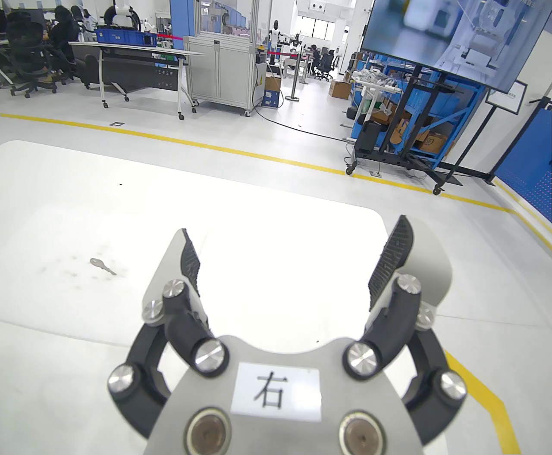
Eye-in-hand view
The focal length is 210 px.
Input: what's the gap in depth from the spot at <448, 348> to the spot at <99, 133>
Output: 1.20 m
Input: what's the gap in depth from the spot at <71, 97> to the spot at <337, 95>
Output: 2.37 m
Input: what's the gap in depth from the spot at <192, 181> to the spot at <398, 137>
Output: 1.86 m
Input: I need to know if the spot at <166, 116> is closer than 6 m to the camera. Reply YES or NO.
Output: YES
